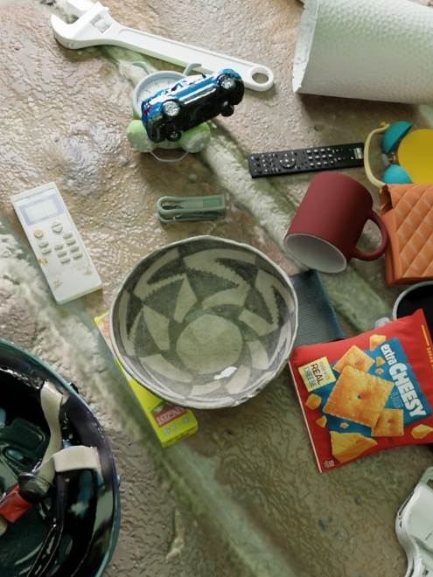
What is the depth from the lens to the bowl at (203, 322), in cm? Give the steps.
Edges: (109, 322), (298, 322)
True span across the view ≈ 18.3 cm
Span in pixels = 298 - 109 = 189 px
Focal length ≈ 800 px
Depth = focal length · true span / span in pixels = 800 · 18.3 / 189 = 77.5 cm
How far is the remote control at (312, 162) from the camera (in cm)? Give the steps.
Edges: (248, 166), (363, 155)
True span across the view ≈ 13.4 cm
Span in pixels = √((363 - 248)² + (166 - 155)²) = 116 px
Depth = focal length · true span / span in pixels = 800 · 13.4 / 116 = 92.4 cm
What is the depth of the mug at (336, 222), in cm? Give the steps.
Edges: (283, 238), (388, 238)
True span across the view ≈ 11.3 cm
Span in pixels = 388 - 283 = 105 px
Depth = focal length · true span / span in pixels = 800 · 11.3 / 105 = 86.1 cm
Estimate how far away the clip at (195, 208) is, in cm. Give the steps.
Edges: (156, 210), (226, 207)
True span across the view ≈ 7.6 cm
Span in pixels = √((226 - 156)² + (210 - 207)²) = 70 px
Depth = focal length · true span / span in pixels = 800 · 7.6 / 70 = 86.9 cm
